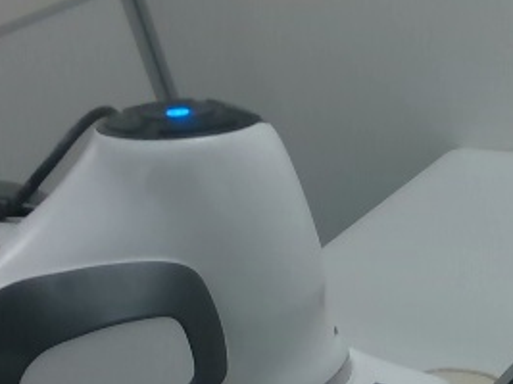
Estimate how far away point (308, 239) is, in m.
0.513
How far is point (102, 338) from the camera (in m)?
0.455
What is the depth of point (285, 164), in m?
0.500
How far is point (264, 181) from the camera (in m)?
0.486
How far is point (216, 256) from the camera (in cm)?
48.3
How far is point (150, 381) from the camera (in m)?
0.472
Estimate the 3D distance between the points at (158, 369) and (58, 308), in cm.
4.6
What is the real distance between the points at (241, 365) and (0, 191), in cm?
15.4
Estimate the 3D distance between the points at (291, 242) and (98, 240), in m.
0.081
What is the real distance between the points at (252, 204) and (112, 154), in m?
0.059
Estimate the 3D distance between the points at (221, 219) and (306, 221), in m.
0.046
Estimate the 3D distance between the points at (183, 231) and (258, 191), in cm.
3.6
